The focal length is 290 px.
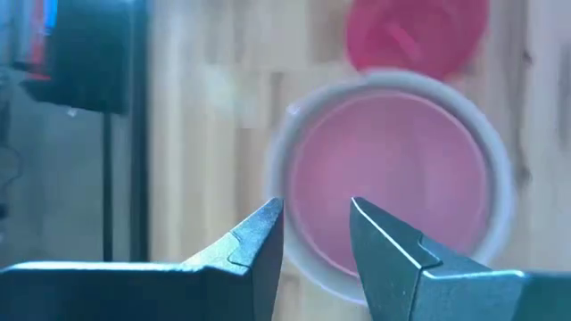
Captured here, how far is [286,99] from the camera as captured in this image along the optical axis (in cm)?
34.2

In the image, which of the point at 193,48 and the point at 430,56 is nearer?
the point at 430,56

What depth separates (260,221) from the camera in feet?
0.267

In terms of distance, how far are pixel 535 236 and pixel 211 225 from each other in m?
0.347

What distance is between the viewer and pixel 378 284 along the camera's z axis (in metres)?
0.078

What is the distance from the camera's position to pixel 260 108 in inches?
13.94

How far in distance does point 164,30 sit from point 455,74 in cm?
37.3

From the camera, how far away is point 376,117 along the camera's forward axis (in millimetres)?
233

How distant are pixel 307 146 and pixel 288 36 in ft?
0.543

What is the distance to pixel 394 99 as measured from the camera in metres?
0.222

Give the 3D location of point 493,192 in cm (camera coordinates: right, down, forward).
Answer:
(14.3, 2.0, 19.8)

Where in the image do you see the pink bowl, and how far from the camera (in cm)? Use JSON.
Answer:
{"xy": [392, 178], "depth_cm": 24.3}

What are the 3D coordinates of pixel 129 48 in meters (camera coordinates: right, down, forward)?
(-0.229, -0.167, 0.414)

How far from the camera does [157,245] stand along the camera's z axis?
40.9 cm

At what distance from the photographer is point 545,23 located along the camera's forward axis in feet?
0.835

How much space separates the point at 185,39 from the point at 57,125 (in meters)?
1.714

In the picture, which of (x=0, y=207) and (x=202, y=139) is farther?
(x=0, y=207)

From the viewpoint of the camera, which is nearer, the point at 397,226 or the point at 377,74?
the point at 397,226
